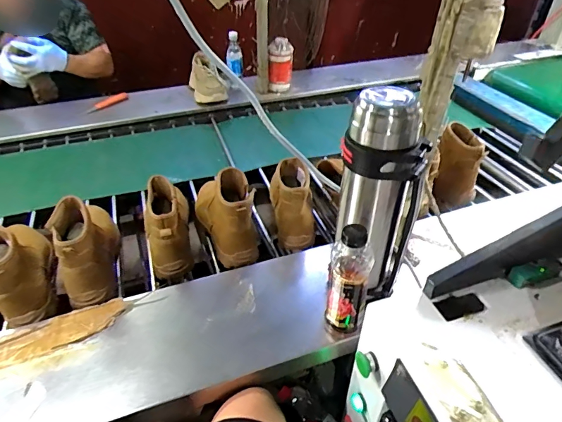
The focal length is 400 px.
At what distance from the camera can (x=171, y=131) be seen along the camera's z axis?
4.355ft

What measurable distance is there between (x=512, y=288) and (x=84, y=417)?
26.99 inches

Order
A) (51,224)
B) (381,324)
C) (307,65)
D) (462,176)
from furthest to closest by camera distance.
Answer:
(307,65), (462,176), (51,224), (381,324)

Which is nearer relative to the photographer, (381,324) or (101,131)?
(381,324)

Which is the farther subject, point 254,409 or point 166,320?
point 166,320

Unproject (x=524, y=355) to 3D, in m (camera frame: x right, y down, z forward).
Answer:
(0.322, 0.190, 0.529)

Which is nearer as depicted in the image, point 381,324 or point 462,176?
point 381,324

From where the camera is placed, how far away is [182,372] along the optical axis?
0.65 meters

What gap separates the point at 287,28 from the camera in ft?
5.71

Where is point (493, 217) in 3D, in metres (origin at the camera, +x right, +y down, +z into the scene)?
(0.528, 0.017, 0.999)

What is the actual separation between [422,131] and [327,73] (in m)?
1.12

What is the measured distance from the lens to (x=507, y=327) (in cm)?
56.9

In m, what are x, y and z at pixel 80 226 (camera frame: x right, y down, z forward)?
(-0.382, 0.029, 0.761)

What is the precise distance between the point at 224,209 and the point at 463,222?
0.58 meters

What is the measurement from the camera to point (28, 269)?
2.285 feet

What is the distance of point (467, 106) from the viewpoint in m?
1.60

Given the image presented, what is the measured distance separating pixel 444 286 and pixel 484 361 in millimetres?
118

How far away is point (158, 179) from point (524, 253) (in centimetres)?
67.3

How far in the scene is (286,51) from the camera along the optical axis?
4.771 ft

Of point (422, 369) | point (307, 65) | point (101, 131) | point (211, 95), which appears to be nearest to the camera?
point (422, 369)

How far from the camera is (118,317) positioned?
737 mm

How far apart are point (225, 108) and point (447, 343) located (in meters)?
1.13

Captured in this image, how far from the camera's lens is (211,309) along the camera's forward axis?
0.76 m
